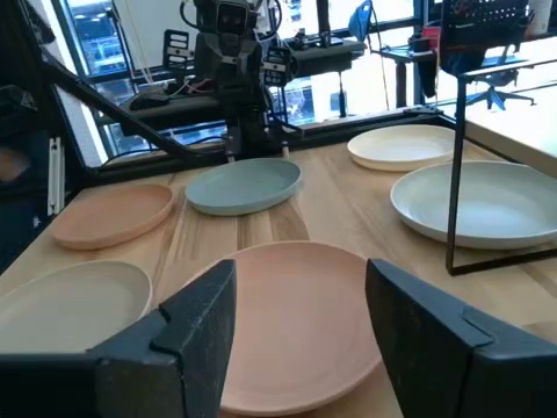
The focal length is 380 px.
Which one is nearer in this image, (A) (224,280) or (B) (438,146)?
(A) (224,280)

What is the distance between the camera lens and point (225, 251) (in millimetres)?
456

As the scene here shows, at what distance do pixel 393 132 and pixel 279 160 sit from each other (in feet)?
0.763

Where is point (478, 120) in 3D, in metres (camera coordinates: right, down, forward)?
(0.148, -0.066, 0.281)

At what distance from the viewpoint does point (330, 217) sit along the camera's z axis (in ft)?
1.619

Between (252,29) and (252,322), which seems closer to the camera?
(252,322)

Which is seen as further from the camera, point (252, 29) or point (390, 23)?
point (390, 23)

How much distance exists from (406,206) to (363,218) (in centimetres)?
5.7

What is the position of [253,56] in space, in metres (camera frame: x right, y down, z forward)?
(-0.037, -0.227, 0.560)

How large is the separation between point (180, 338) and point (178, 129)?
1.117 metres

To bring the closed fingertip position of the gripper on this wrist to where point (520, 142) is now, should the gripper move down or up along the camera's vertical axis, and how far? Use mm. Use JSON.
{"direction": "up", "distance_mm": 60}

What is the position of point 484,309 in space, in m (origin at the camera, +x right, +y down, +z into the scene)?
(0.172, 0.084, 0.317)

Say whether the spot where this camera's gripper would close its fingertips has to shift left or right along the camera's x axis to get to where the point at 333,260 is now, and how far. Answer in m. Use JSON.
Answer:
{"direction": "right", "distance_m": 0.050}

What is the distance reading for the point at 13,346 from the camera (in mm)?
351

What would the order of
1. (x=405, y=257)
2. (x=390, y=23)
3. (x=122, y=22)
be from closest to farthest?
1. (x=405, y=257)
2. (x=122, y=22)
3. (x=390, y=23)

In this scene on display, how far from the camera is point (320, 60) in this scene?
40.36 inches

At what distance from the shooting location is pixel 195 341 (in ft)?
0.204

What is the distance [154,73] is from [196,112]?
2356 millimetres

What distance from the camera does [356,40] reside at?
1127 mm

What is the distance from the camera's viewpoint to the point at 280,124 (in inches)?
29.83

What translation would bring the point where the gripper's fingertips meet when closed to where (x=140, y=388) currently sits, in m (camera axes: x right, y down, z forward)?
(-0.023, 0.001, -0.068)

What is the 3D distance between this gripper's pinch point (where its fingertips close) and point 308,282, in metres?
0.279

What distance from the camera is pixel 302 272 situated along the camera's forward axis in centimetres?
40.0

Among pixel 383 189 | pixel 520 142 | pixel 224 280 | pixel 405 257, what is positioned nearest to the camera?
pixel 224 280

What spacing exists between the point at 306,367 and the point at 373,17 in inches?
145.66

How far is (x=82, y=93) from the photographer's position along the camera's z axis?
0.675 m

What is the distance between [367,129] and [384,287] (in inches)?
28.17
